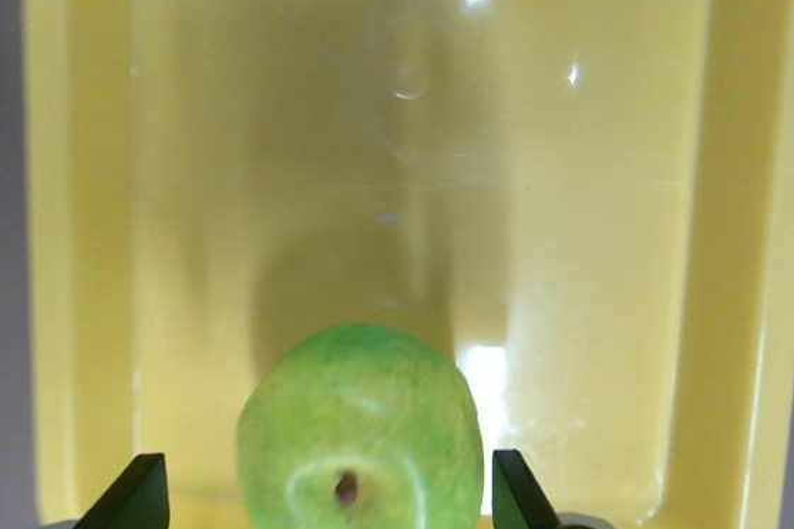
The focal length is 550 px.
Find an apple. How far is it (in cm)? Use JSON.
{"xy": [360, 447], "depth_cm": 14.3}
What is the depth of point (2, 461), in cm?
23.1
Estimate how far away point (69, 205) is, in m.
0.20
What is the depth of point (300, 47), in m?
0.21
